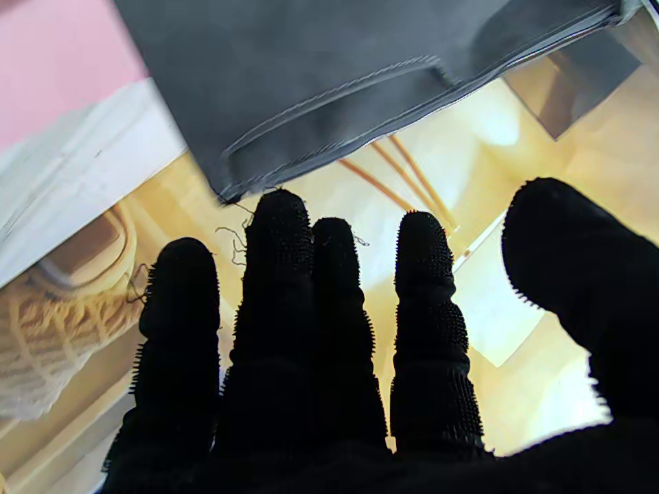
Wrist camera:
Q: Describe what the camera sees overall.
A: Black, ridged gripper fingers reach up over what looks like a pale yellow or light wood surface. A dark grey stitched item is at the top, with a few thin brownish sticks near its edge and a pale netted item on the left. A pink area and a white strip fill the upper left.
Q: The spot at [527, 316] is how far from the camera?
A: roughly 0.606 meters
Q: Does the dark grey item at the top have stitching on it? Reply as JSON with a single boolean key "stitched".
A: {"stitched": true}
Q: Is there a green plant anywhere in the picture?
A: No, there isn't one.
